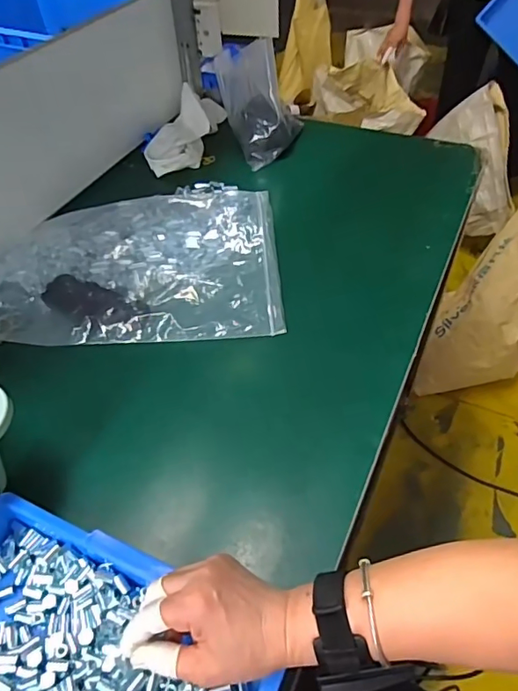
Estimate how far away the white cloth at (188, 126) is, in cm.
94.8
